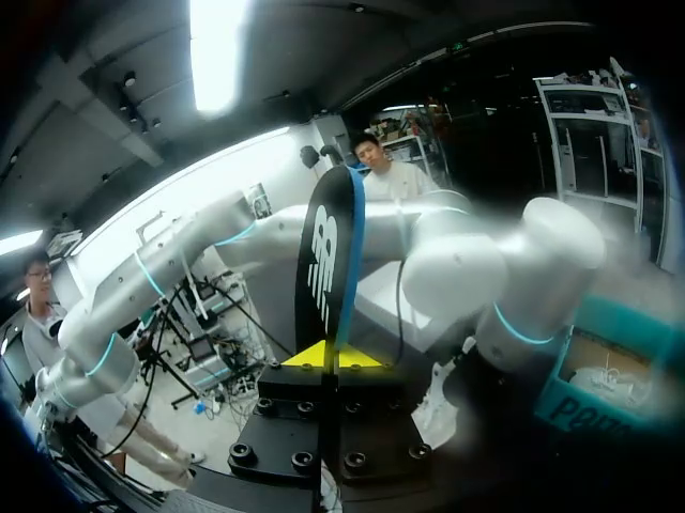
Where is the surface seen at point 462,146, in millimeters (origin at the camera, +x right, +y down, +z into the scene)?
(2462, -2170, 3470)

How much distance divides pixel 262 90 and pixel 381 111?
8.381 feet

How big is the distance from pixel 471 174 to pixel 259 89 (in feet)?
14.545

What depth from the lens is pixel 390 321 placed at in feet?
2.239

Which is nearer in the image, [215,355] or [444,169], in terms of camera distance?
[215,355]

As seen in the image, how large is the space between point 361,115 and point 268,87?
2284 mm

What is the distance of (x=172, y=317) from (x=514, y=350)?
277.6 cm

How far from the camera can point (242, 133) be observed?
3997 millimetres

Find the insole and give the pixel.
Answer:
[330, 251]

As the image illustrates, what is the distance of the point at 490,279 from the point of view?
158mm

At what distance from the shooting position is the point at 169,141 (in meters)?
3.247

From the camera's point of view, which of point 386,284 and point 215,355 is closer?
point 386,284

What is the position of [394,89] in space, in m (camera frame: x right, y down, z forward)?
(1.219, -3.514, 3.585)

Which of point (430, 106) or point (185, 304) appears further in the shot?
point (430, 106)

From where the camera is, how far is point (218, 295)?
308.0 centimetres

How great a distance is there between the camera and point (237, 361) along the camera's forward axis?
72.98 inches

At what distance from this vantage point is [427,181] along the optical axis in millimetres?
1430

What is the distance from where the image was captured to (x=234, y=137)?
395.5cm
